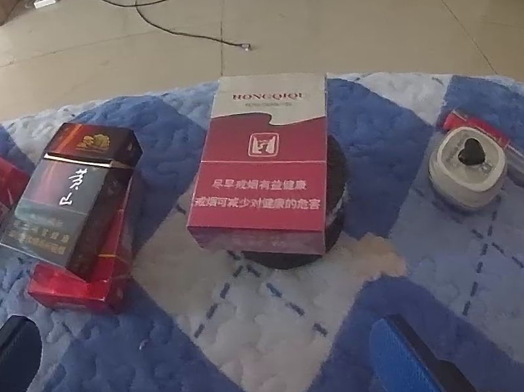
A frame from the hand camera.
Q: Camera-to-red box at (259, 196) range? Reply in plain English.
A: The camera is 6.8 inches from the red box at (259, 196).
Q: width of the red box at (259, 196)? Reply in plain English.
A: Approximately 2.3 inches.
